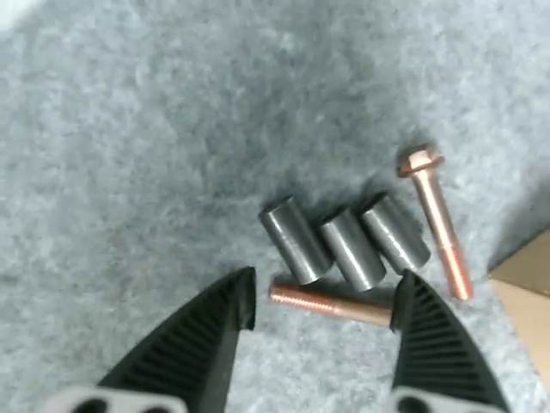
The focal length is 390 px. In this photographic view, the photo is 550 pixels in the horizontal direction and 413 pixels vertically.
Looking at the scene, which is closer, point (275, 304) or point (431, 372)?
point (431, 372)

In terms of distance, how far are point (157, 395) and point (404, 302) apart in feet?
0.231

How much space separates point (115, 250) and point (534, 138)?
0.661ft

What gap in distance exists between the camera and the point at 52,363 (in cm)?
15.4

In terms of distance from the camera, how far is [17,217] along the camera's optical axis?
0.487 feet

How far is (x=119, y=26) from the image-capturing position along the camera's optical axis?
5.97 inches

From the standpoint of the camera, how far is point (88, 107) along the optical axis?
0.151m

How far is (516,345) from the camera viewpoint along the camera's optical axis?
19.9 centimetres

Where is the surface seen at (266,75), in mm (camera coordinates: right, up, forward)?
(-8, 56, 164)

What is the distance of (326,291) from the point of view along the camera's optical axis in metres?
0.175

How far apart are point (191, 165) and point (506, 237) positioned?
0.156 m

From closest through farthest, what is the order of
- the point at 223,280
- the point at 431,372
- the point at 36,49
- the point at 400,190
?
the point at 431,372
the point at 223,280
the point at 36,49
the point at 400,190

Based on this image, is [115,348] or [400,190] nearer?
[115,348]

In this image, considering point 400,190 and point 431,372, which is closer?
point 431,372

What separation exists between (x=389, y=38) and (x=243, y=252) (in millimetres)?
115

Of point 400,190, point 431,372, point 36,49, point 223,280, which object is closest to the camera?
point 431,372

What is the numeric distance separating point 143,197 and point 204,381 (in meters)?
0.093

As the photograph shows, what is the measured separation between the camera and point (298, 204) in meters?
0.160

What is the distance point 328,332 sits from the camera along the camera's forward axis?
0.177 m

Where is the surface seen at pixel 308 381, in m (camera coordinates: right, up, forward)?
(0.010, -0.079, 0.176)

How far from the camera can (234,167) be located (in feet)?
0.536

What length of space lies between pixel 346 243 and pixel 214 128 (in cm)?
7.3

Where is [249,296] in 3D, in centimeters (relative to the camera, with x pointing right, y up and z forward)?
(-1.1, -2.8, 12.3)
